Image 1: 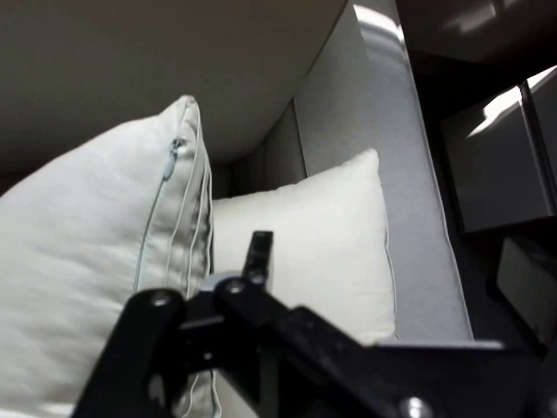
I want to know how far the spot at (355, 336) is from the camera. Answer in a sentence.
The spot at (355, 336) is at a depth of 0.342 m.
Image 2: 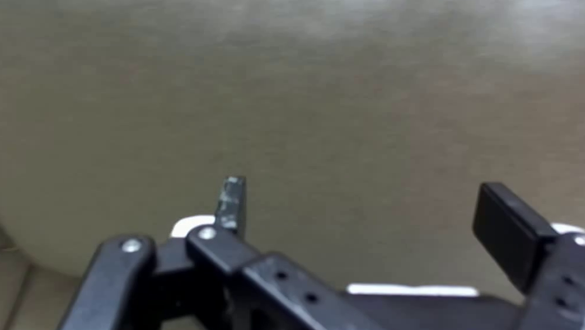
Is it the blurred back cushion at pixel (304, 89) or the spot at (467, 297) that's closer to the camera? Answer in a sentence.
Comparing the blurred back cushion at pixel (304, 89) with the spot at (467, 297), the nearer to the camera is the spot at (467, 297).
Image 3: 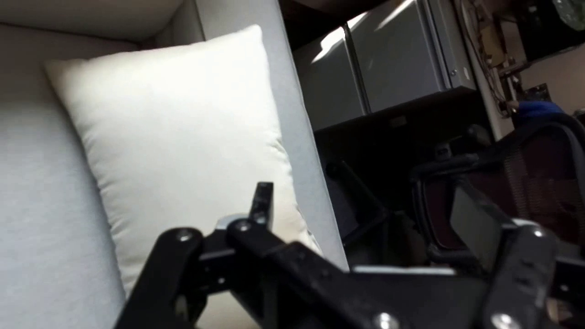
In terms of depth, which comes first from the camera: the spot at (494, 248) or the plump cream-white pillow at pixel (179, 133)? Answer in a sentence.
Of the spot at (494, 248) and the plump cream-white pillow at pixel (179, 133), the one in front from the camera's view is the spot at (494, 248).
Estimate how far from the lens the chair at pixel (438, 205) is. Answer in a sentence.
The range from the camera to the chair at pixel (438, 205) is 1.464 m.
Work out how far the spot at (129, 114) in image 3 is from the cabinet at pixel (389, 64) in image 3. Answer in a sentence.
The estimated distance from the cabinet at pixel (389, 64) in image 3 to the spot at (129, 114) in image 3 is 1.237 m.
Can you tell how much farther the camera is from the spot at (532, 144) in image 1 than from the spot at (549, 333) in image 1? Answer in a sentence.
The spot at (532, 144) in image 1 is more remote from the camera than the spot at (549, 333) in image 1 by 1.139 m.
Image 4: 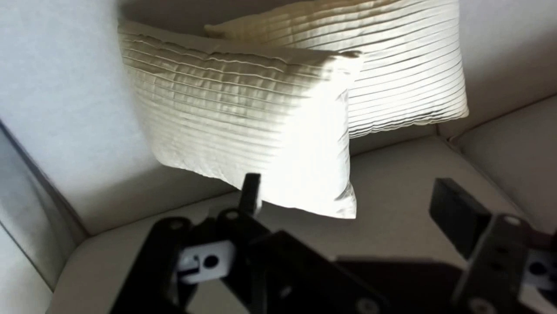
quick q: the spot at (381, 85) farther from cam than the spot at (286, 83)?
Yes
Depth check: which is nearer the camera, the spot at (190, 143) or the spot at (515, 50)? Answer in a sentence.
Of the spot at (515, 50) and the spot at (190, 143), the one nearer the lens is the spot at (190, 143).
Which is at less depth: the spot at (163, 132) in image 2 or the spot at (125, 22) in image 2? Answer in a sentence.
Comparing the spot at (163, 132) in image 2 and the spot at (125, 22) in image 2, the smaller distance from the camera belongs to the spot at (125, 22) in image 2.
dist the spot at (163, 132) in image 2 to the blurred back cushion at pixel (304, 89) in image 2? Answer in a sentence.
The spot at (163, 132) in image 2 and the blurred back cushion at pixel (304, 89) in image 2 are 0.133 m apart.
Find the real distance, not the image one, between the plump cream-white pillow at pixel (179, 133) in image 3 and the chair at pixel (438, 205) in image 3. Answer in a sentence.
A string stretched from the plump cream-white pillow at pixel (179, 133) in image 3 to the chair at pixel (438, 205) in image 3 would measure 1.335 m.
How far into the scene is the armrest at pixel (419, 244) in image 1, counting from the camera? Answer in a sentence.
The armrest at pixel (419, 244) in image 1 sits 0.563 m from the camera.
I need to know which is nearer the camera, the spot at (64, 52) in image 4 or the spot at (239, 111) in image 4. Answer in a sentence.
Of the spot at (64, 52) in image 4 and the spot at (239, 111) in image 4, the shallower in depth is the spot at (239, 111) in image 4.
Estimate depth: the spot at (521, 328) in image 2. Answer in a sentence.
The depth at the spot at (521, 328) in image 2 is 0.077 m.
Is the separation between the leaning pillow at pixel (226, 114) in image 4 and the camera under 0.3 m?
No
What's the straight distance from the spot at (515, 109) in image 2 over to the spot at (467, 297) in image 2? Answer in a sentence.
Taking depth into account, the spot at (515, 109) in image 2 and the spot at (467, 297) in image 2 are 0.281 m apart.
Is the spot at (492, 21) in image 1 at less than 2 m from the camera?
Yes
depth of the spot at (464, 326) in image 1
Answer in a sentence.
The image puts the spot at (464, 326) in image 1 at a depth of 0.564 m.
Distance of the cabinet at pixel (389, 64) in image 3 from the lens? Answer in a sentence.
The estimated depth of the cabinet at pixel (389, 64) in image 3 from the camera is 1.411 m.
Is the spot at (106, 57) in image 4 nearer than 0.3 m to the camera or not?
No
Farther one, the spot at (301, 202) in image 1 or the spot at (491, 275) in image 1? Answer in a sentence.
Comparing how far the spot at (301, 202) in image 1 and the spot at (491, 275) in image 1 are from the camera, the farther is the spot at (491, 275) in image 1.
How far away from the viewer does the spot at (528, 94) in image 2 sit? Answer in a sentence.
Measured from the camera, the spot at (528, 94) in image 2 is 0.330 m away.
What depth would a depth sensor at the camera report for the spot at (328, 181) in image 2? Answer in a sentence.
The spot at (328, 181) in image 2 sits 0.383 m from the camera.
